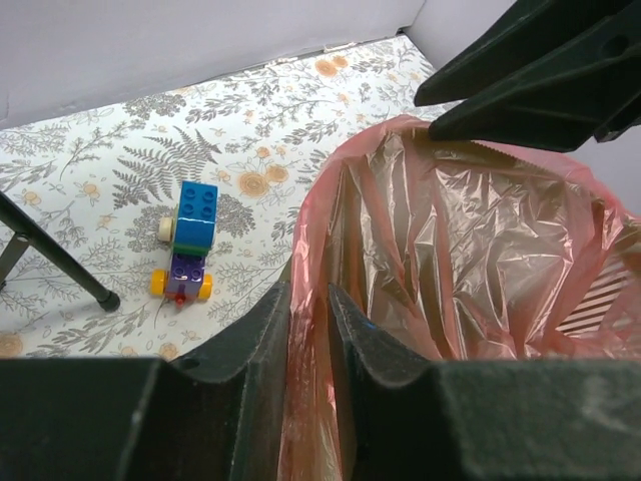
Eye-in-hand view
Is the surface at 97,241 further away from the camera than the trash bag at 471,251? Yes
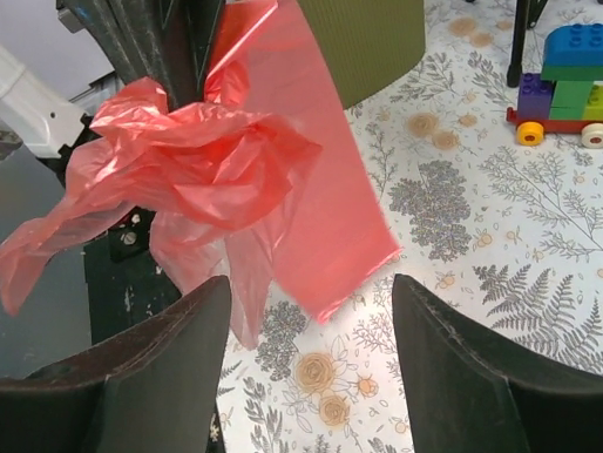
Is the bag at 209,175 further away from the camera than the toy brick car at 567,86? No
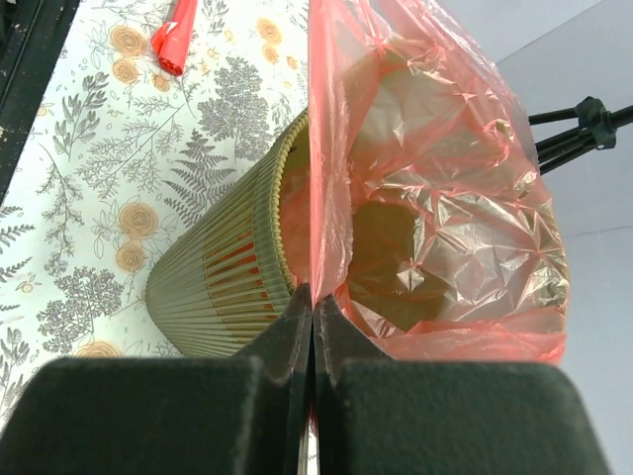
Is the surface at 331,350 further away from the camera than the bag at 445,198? No
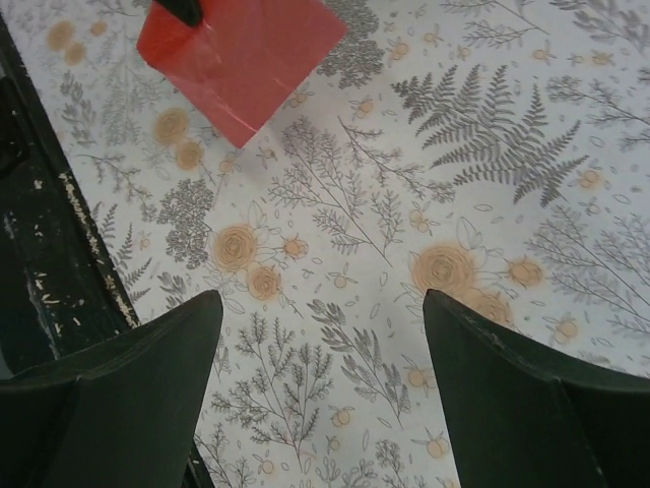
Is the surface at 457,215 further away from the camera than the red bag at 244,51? Yes
